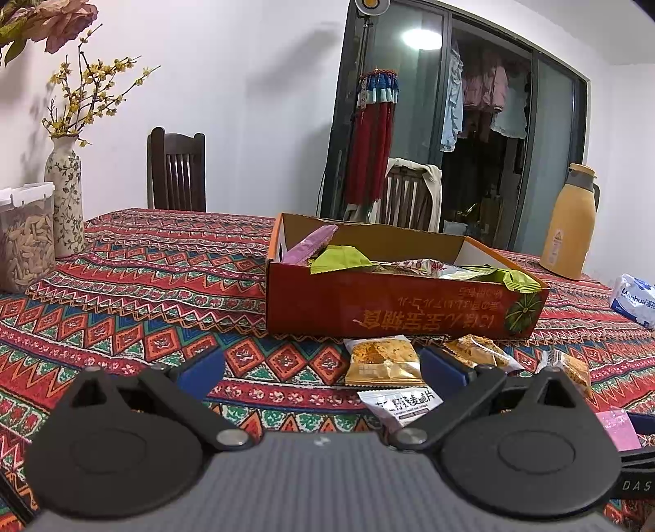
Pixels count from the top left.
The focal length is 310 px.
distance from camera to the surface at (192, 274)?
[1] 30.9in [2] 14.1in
2
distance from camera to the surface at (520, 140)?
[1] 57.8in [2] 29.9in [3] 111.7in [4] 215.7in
3
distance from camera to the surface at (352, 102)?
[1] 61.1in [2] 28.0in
1
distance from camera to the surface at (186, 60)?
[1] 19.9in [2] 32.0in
2
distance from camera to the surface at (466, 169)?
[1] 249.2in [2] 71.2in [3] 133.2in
3
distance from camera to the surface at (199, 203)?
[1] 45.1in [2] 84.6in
1
